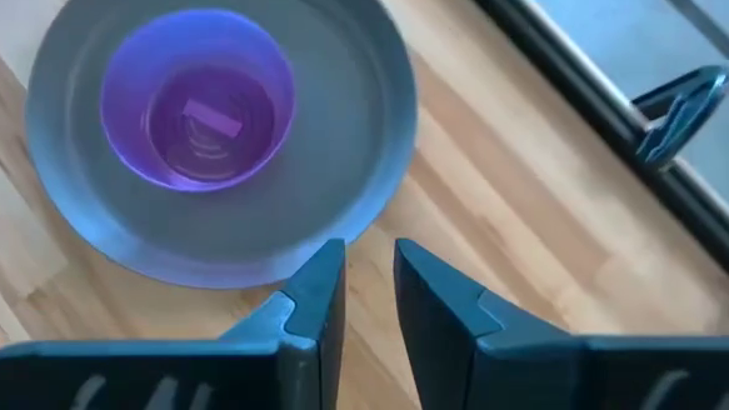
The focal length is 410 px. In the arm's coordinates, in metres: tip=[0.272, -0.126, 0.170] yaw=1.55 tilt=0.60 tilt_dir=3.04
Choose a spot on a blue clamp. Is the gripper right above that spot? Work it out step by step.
Blue clamp: at (679, 110)
Where the gripper would land: (334, 274)
Gap right in the image ≈ 0.262 m
Gap up in the image ≈ 0.122 m
Image right, in the arm's axes = (cos(yaw), sin(yaw)) = (cos(1.55), sin(1.55)) = (0.021, 1.000)
Image up, in the arm's axes = (-sin(yaw), cos(yaw)) = (-1.000, 0.021)
Move = gap right · image right + gap up · image up = 0.262 · (0.021, 1.000) + 0.122 · (-1.000, 0.021) = (-0.116, 0.265) m
Goal = tip + move = (0.272, -0.126) + (-0.116, 0.265) = (0.156, 0.139) m
Length of the move = √((-0.116)² + 0.265²) = 0.289 m
Lined up (within 0.02 m)? 0.289 ≥ 0.02, so no
